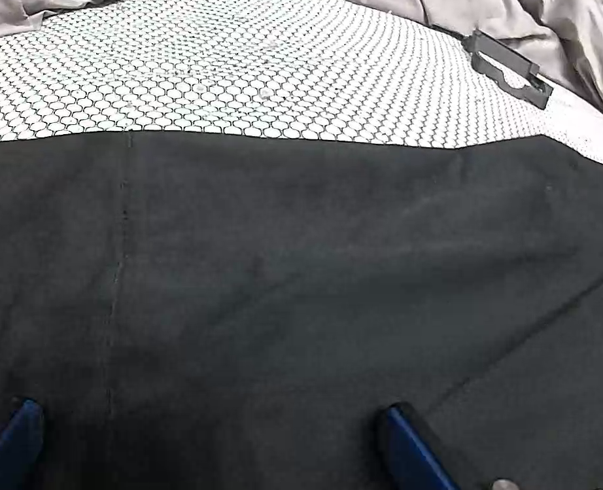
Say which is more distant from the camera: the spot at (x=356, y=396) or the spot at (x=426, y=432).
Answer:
It would be the spot at (x=356, y=396).
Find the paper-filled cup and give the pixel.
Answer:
I can't tell, because I don't see any paper-filled cup.
